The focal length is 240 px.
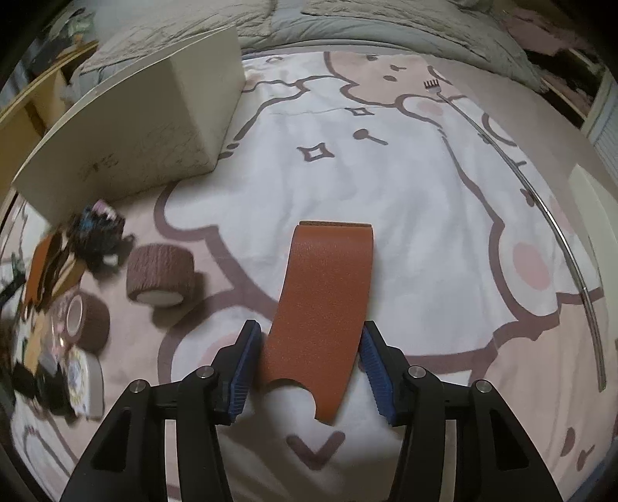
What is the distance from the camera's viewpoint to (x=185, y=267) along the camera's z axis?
0.389 ft

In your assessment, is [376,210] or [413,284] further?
[376,210]

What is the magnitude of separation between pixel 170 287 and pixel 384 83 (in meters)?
0.39

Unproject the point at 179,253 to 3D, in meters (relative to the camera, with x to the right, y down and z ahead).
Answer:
(-0.072, -0.007, 0.116)

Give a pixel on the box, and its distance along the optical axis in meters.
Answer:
(154, 127), 0.136 meters

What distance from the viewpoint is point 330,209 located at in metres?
0.16

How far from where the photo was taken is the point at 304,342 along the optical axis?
0.362ft

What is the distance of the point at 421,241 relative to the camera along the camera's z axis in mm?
148

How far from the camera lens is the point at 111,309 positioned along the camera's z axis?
13.0 cm

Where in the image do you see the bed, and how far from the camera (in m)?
(386, 201), 0.164 m

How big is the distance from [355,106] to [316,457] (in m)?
0.33

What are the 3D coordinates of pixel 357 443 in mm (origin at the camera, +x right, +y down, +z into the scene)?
(24, 90, 94)

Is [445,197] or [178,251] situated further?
[445,197]

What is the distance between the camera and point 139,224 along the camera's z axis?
16.7 centimetres

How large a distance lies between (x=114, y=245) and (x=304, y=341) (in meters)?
0.18

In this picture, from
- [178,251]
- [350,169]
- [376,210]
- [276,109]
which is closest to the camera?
[178,251]

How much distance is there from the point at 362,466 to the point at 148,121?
0.27 m

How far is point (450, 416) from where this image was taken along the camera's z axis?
0.204 ft

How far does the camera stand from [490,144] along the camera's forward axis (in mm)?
204
